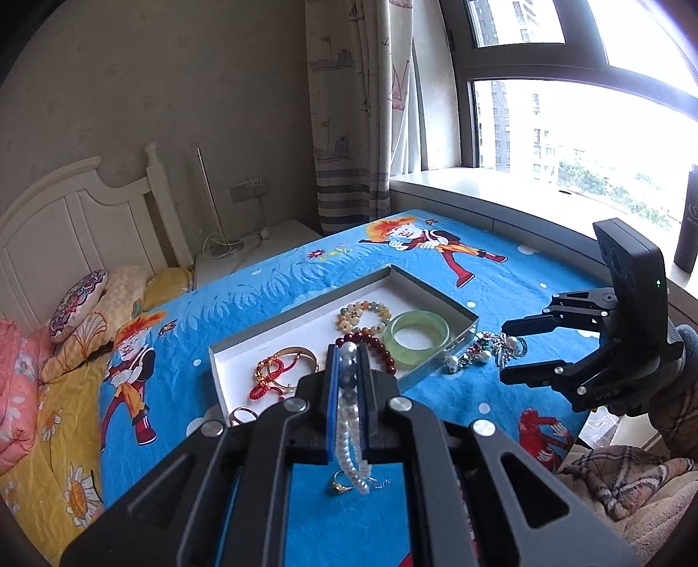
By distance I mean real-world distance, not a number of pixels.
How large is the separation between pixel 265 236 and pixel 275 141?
44.7cm

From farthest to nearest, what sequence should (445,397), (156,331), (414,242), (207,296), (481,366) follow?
(414,242)
(207,296)
(156,331)
(481,366)
(445,397)

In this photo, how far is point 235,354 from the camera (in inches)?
12.75

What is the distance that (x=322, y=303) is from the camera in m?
0.371

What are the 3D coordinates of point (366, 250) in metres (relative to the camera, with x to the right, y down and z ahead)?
(0.038, -0.074, 0.539)

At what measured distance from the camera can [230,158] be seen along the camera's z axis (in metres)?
1.002

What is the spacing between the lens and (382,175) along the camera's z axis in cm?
77.2

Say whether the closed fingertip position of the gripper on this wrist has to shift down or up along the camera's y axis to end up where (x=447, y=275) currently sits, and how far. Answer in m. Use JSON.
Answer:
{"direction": "up", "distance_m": 0.054}

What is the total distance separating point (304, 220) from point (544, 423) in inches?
49.82

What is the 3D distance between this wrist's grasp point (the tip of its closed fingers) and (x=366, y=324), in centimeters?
22.2

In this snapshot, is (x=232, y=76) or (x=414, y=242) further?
(x=232, y=76)

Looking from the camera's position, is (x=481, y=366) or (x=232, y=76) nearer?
(x=481, y=366)

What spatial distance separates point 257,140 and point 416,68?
2.409ft

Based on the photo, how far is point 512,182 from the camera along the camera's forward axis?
68.4 cm

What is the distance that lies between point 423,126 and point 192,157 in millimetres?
941

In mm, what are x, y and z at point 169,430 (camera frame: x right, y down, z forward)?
(-210, 169, 231)

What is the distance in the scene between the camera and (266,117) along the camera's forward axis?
99.1 cm

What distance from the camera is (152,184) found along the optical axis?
2.731 ft

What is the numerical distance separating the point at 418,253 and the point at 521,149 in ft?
2.479

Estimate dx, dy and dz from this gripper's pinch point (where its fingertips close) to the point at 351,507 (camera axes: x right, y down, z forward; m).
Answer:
(0.003, 0.145, 0.035)

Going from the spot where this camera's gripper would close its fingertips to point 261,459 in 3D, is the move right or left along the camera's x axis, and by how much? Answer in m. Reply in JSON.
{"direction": "left", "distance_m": 0.020}

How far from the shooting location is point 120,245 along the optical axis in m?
0.860

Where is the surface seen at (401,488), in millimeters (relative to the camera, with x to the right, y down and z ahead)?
(44, 167, 174)

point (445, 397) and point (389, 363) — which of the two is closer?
point (445, 397)

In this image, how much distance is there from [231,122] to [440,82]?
87.4cm

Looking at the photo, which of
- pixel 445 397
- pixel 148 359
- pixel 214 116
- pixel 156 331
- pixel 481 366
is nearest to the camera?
pixel 445 397

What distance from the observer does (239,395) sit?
270 mm
